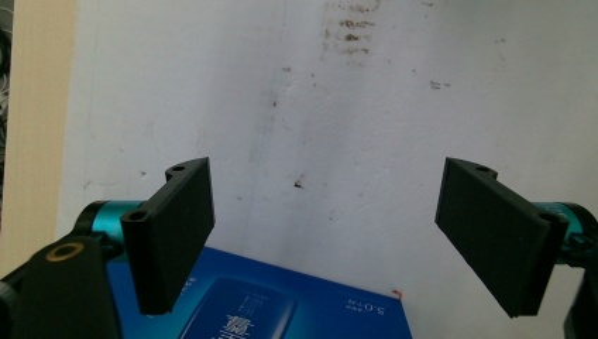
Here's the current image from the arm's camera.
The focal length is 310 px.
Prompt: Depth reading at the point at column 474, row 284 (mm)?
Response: ~270 mm.

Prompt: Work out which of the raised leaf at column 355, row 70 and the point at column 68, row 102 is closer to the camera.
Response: No raised leaf in this image.

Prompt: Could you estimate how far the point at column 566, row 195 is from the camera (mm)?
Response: ~252 mm.

